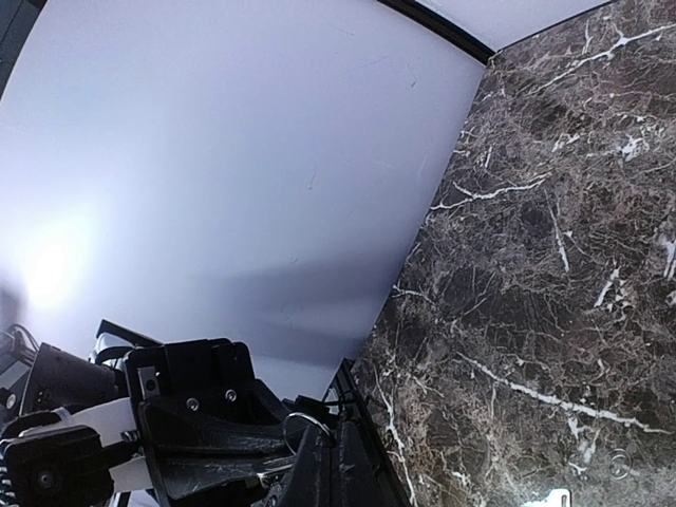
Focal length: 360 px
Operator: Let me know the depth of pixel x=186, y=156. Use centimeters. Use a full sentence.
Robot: Measured from the camera, pixel x=186, y=156 is 61.5 centimeters away.
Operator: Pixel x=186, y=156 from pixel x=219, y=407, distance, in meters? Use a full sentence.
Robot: distance from pixel x=186, y=156 to pixel x=219, y=407 is roughly 0.562 meters
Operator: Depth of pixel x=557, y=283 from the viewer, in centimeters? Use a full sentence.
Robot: Seen from the camera, pixel x=557, y=283 lies at a depth of 30.9 centimeters.
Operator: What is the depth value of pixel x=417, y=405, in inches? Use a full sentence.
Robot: Pixel x=417, y=405 appears at a camera distance of 17.5 inches.
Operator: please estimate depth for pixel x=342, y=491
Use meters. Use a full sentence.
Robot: The depth of pixel x=342, y=491 is 0.061 meters.
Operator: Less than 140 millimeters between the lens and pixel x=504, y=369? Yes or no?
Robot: No
